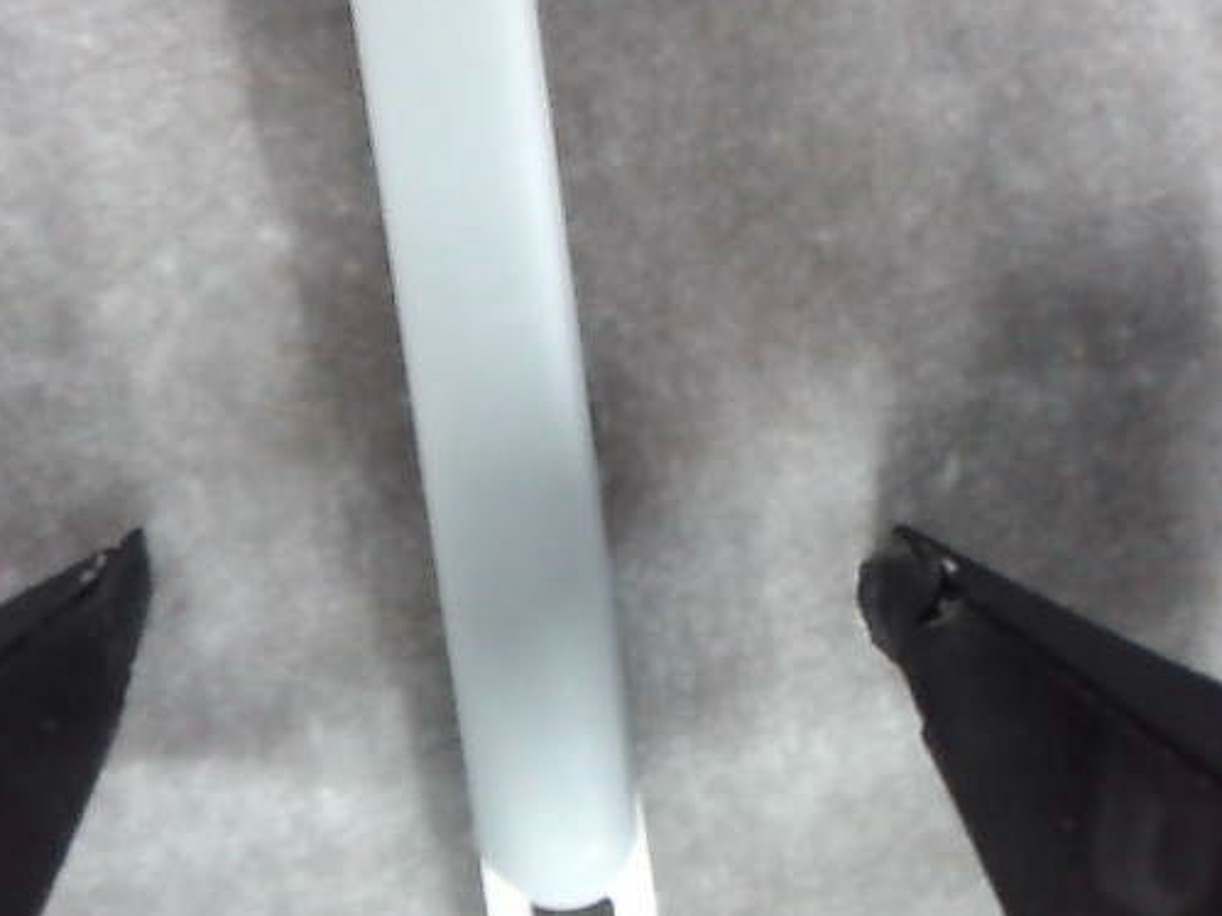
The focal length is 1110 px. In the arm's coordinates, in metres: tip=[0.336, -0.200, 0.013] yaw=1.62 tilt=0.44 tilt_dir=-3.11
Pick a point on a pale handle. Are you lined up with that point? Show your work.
Pale handle: pixel (473, 371)
Where the gripper would land: (517, 569)
Offset right in the image ≈ -0.005 m
Offset up in the image ≈ 0.023 m
Image right, in the arm's axes = (cos(yaw), sin(yaw)) = (cos(1.62), sin(1.62)) = (-0.049, 0.999)
Image up, in the arm's axes = (-sin(yaw), cos(yaw)) = (-0.999, -0.049)
Move = offset right * image right + offset up * image up = -0.005 * (-0.049, 0.999) + 0.023 * (-0.999, -0.049) = (-0.023, -0.006) m
New position = tip + move = (0.336, -0.200) + (-0.023, -0.006) = (0.313, -0.206) m
Distance to move = sqrt((-0.023)^2 + (-0.006)^2) = 0.024 m
Lined up (within 0.02 m)? 0.024 >= 0.02, so no
